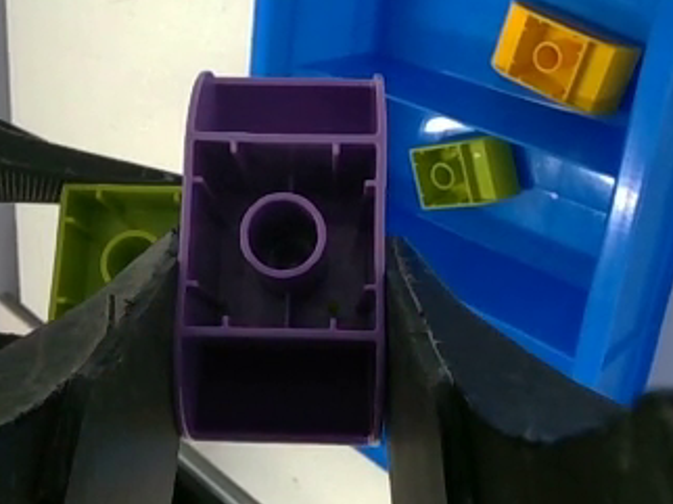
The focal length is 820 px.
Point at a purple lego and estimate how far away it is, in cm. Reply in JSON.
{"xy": [283, 360], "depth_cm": 13.1}
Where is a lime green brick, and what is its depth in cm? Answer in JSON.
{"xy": [473, 172], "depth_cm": 39.8}
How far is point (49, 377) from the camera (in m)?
0.08
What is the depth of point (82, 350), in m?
0.09
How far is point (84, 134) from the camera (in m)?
0.70
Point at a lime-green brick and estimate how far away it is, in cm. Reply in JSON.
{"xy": [111, 224], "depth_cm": 16.9}
